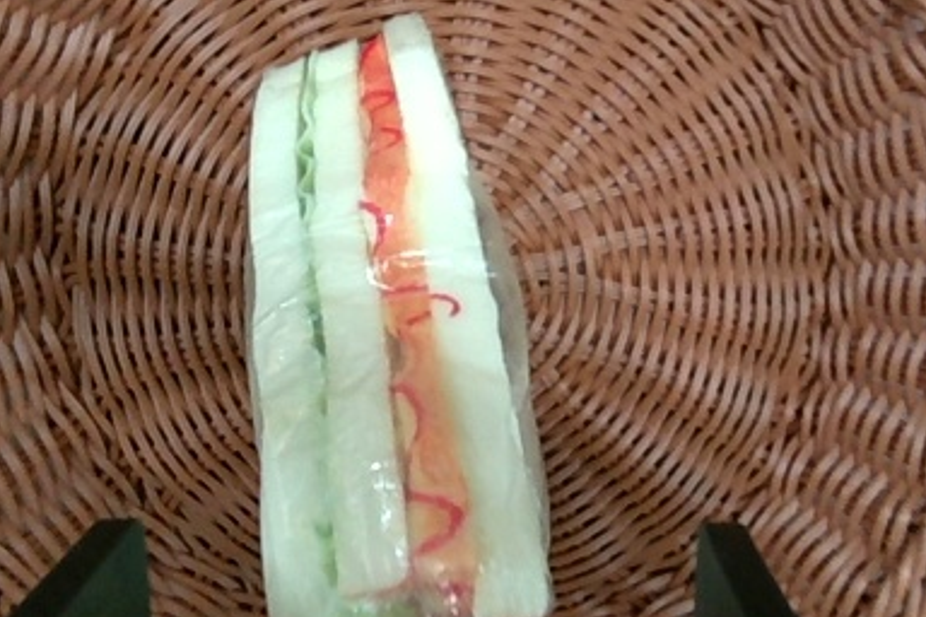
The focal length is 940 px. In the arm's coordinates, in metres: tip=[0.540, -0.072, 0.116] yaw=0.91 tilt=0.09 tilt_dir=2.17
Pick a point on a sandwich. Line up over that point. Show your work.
Sandwich: pixel (391, 374)
Going straight down, the gripper lands at: (429, 538)
Gap right in the picture ~ -0.007 m
Gap up in the picture ~ 0.026 m
Picture right, in the arm's axes = (cos(yaw), sin(yaw)) = (cos(0.91), sin(0.91)) = (0.614, 0.790)
Picture up, in the arm's axes = (-sin(yaw), cos(yaw)) = (-0.790, 0.614)
Move = gap right * picture right + gap up * picture up = -0.007 * (0.614, 0.790) + 0.026 * (-0.790, 0.614) = (-0.025, 0.010) m
Target = tip + move = (0.540, -0.072) + (-0.025, 0.010) = (0.515, -0.062) m
Length of the move = sqrt((-0.025)**2 + 0.010**2) = 0.027 m
Lined up before moving (within 0.02 m)? 0.027 >= 0.02, so no
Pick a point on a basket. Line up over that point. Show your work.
Basket: pixel (755, 59)
Going straight down, the gripper lands at: (429, 538)
Gap right in the picture ~ 0.087 m
Gap up in the picture ~ 0.095 m
Picture right, in the arm's axes = (cos(yaw), sin(yaw)) = (cos(0.91), sin(0.91)) = (0.614, 0.790)
Picture up, in the arm's axes = (-sin(yaw), cos(yaw)) = (-0.790, 0.614)
Move = gap right * picture right + gap up * picture up = 0.087 * (0.614, 0.790) + 0.095 * (-0.790, 0.614) = (-0.022, 0.127) m
Target = tip + move = (0.540, -0.072) + (-0.022, 0.127) = (0.518, 0.055) m
Length of the move = sqrt((-0.022)**2 + 0.127**2) = 0.129 m
Lined up before moving (within 0.02 m)? 0.129 >= 0.02, so no
